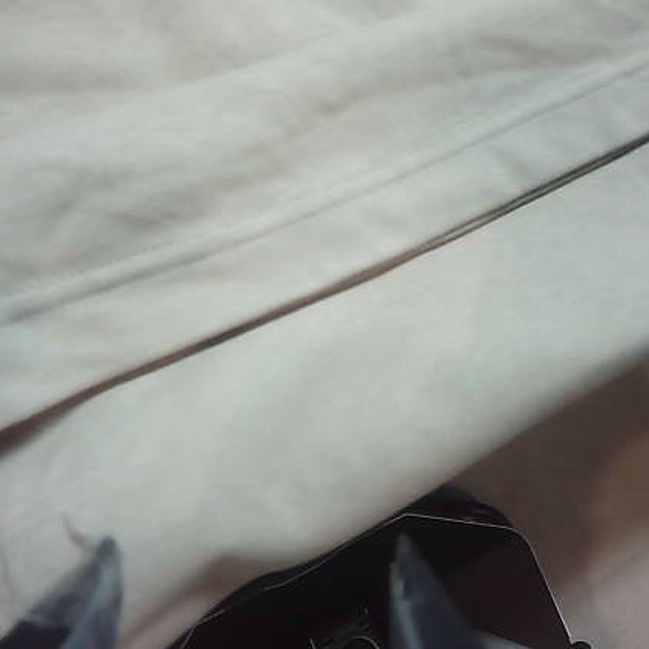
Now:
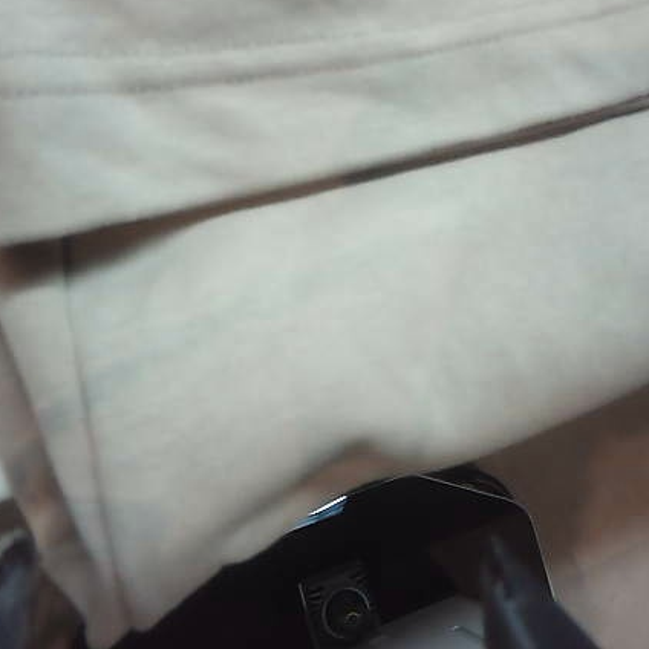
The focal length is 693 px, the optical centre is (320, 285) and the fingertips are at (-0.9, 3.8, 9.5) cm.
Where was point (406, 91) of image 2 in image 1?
[243, 269]
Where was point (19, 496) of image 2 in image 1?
out of view
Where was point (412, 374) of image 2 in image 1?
[264, 494]
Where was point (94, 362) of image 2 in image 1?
[9, 529]
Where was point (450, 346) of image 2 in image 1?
[298, 463]
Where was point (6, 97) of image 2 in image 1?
out of view
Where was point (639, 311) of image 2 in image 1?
[450, 409]
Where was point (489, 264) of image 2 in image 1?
[326, 391]
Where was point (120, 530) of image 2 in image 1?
out of view
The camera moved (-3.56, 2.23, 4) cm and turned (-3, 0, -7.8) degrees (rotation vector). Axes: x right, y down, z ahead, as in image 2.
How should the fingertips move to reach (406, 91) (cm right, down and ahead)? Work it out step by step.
Same point in image 1: (243, 269)
Lens distortion: small
Corrected for the turn = (243, 269) rotated by (3, 0, 7.8) degrees = (248, 222)
Parallax in x = 248 - 406 = -158 px
Pixels from centre = 248 - 320 = -72 px
Depth = (focal length * move right - pixels from centre * move ahead) / parallax = (693 * (-3.56) - (-72) * 4) / (-158) = (-2467.08 - (-288)) / (-158) = -2179.08 / (-158) = 13.8 cm
Right of the camera = (x - centre x) * depth / focal length = (406 - 320) * 13.8 / 693 = 1.7 cm
Down from the camera = (y - centre y) * depth / focal length = (91 - 285) * 13.8 / 693 = -3.9 cm
From the fingertips = (right, down, depth) - fingertips = (1.7, -3.9, 13.8) - (-0.9, 3.8, 9.5) = (2.6, -7.7, 4.3) cm
Is that point where the fingertips would close? no
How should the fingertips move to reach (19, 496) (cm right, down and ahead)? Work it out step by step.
Same point in image 1: out of view, so can't triangulate
Depth by eye ≈ 11.6 cm
Right of the camera = (x - centre x) * depth / focal length = (19 - 320) * 11.6 / 693 = -5.0 cm
Down from the camera = (y - centre y) * depth / focal length = (496 - 285) * 11.6 / 693 = 3.5 cm
From the fingertips = (right, down, depth) - fingertips = (-5.0, 3.5, 11.6) - (-0.9, 3.8, 9.5) = (-4.1, -0.3, 2.1) cm
Is that point where the fingertips would close? no
